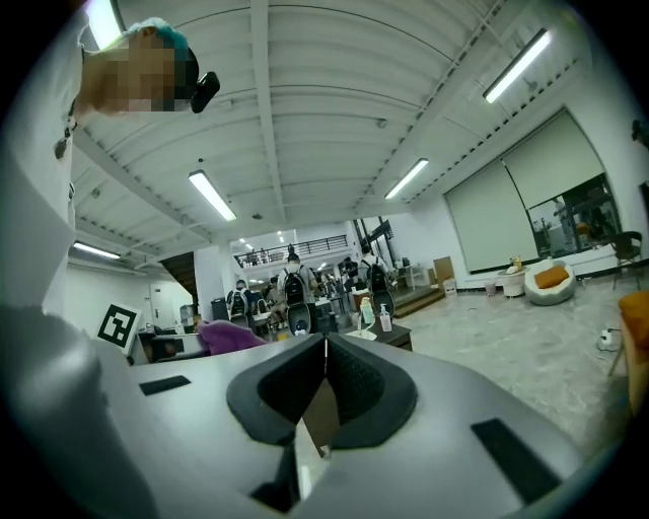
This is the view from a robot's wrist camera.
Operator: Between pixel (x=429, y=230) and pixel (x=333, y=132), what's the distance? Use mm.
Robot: approx. 3757 millimetres
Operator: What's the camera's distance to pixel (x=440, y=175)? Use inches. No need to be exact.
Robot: approx. 117 inches
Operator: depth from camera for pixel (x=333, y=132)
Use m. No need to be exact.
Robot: approx. 1.56 metres
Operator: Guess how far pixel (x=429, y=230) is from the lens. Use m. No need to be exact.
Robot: approx. 3.87 metres
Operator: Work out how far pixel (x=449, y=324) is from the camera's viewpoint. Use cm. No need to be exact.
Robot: approx. 195 centimetres
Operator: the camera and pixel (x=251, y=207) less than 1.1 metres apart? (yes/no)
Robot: no
